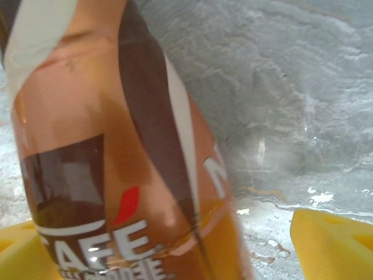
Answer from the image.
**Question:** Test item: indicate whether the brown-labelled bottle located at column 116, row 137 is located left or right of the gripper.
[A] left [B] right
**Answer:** A

